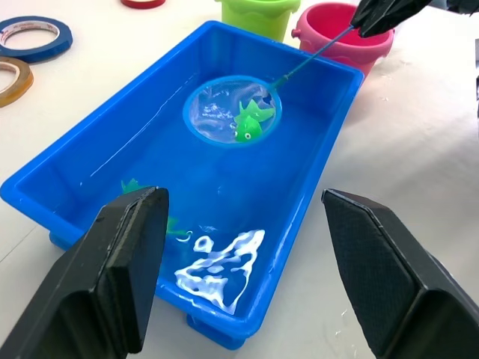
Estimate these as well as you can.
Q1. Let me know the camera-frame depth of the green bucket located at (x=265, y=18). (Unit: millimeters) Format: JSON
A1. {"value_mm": 323}

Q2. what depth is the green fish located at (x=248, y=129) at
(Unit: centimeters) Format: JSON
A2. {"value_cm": 22.7}

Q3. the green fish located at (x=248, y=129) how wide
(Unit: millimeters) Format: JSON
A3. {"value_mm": 22}

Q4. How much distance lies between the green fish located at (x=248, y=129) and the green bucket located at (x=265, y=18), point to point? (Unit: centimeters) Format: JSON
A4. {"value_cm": 17.2}

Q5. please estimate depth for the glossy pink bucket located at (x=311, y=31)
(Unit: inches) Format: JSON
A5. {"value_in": 12.5}

